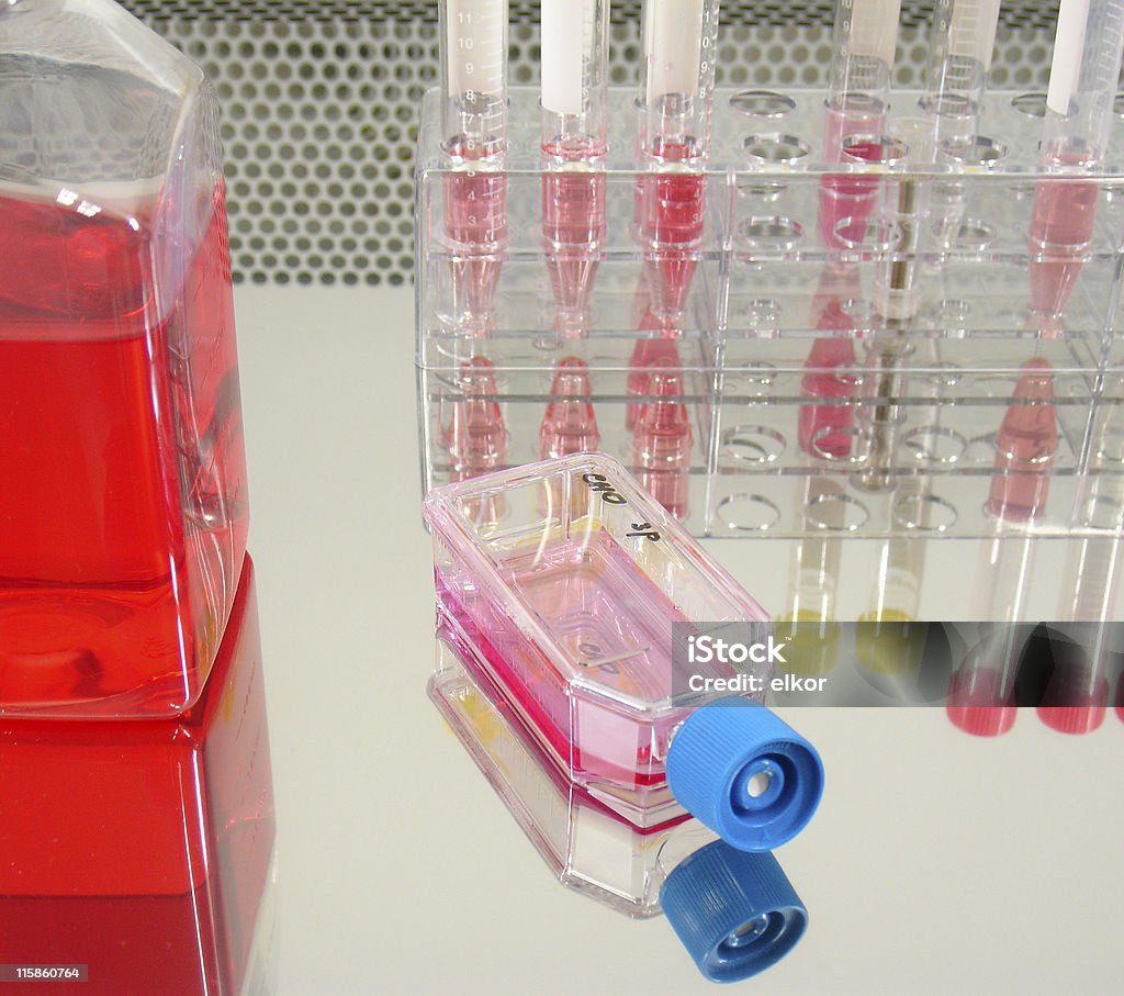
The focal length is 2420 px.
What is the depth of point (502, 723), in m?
0.443
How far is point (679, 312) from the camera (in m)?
0.526
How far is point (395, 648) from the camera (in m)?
0.465
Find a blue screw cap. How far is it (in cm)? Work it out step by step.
Location: (745, 773)
Edges: (684, 723), (806, 824)
Size in pixels = √((806 − 684)² + (824 − 723)²) = 158 px
True size ≈ 2.6 cm
Distance from the camera = focal length × true size ÷ size in pixels = 2420 × 2.6 ÷ 158 = 39.8 cm
